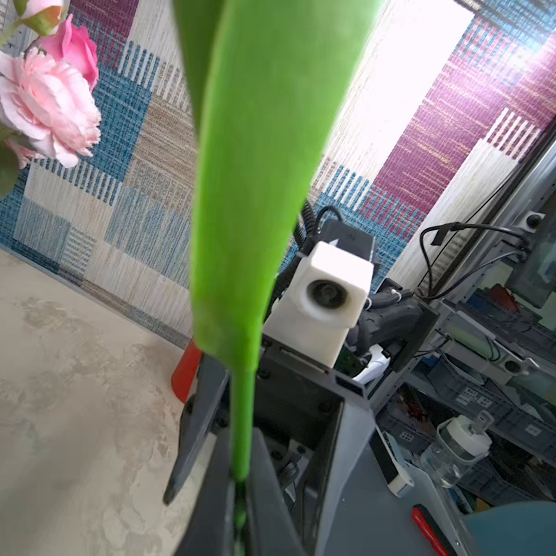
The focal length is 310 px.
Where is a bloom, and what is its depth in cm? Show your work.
Position in the image: (40, 99)
Opposite edges: (26, 137), (67, 63)
Apparent size = sqrt((67 - 26)^2 + (137 - 63)^2) = 85 px
True size: about 5.7 cm
Depth = focal length * true size / apparent size = 310 * 5.7 / 85 = 20.8 cm
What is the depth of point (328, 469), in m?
0.15
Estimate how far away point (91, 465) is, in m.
0.43
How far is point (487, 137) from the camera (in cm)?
59.7
